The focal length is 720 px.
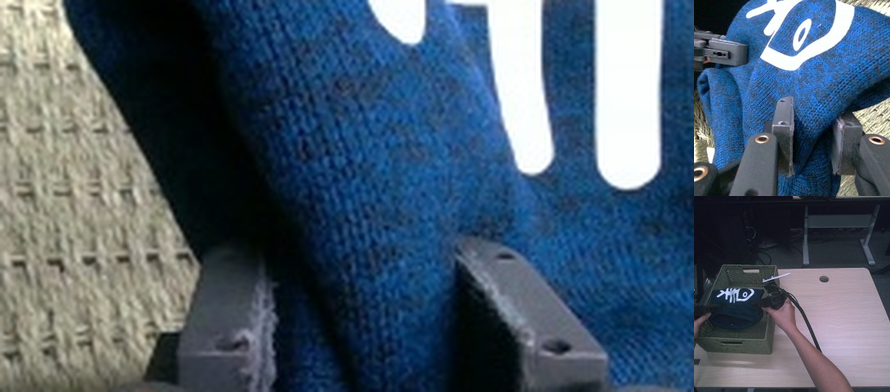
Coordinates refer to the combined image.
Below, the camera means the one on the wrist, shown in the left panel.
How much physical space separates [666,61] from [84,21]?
0.380 ft

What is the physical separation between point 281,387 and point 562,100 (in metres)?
0.091

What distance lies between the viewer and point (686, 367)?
130mm

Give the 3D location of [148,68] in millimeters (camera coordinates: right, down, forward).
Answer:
(-28, -18, 99)

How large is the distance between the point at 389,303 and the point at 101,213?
0.574 ft

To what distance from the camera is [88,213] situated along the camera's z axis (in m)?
0.236

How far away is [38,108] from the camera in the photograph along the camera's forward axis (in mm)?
246

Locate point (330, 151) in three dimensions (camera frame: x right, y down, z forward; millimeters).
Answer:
(-2, -5, 84)

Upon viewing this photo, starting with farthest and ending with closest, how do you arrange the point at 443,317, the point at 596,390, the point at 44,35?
the point at 44,35, the point at 443,317, the point at 596,390

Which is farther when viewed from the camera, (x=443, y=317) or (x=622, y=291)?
(x=622, y=291)

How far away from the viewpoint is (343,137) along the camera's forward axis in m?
0.085

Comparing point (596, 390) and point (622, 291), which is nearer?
point (596, 390)

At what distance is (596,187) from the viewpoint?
149mm

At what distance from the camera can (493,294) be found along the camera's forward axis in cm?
8.4

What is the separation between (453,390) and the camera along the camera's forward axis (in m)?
0.092

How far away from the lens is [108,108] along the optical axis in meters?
0.260

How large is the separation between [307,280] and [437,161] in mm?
22
